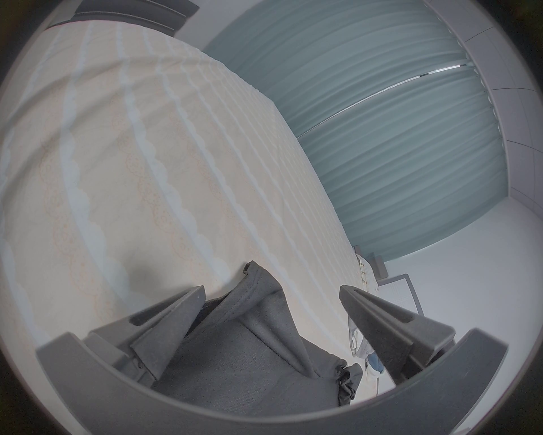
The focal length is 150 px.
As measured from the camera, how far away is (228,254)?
0.504 feet

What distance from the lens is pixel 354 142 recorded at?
1090 mm

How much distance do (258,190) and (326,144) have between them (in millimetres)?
1221

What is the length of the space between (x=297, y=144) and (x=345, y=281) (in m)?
0.84

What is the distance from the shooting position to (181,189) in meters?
0.13

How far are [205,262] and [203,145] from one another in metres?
0.15

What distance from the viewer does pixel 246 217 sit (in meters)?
0.20

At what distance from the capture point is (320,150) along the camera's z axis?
122.1 cm

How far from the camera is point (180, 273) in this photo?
0.342 ft

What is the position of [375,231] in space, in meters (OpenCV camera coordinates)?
(1.112, 0.152, 1.347)

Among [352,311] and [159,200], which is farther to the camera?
[159,200]

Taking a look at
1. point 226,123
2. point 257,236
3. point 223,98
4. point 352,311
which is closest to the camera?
point 352,311

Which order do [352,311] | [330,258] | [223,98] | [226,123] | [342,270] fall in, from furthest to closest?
[342,270]
[330,258]
[223,98]
[226,123]
[352,311]

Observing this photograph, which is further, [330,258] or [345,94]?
[345,94]

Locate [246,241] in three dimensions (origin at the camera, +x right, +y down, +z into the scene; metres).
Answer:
(-0.031, 0.031, 0.183)

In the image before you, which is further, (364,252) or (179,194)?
(364,252)

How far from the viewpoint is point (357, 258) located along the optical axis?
1.22 meters

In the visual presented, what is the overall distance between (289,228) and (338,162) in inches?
47.39

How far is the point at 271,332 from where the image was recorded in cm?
13.2

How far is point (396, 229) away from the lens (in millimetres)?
1257

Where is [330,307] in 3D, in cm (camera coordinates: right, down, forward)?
(15.3, 22.8, 32.3)

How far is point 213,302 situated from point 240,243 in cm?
7.6

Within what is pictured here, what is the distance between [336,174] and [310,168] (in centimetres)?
51.4
